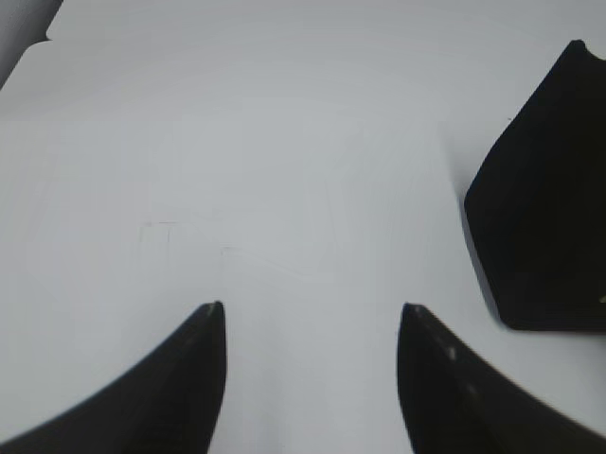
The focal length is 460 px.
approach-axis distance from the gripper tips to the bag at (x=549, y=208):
16.2 centimetres
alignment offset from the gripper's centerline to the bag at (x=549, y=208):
14.2 centimetres to the right, 2.2 centimetres down
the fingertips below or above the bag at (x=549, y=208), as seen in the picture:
below
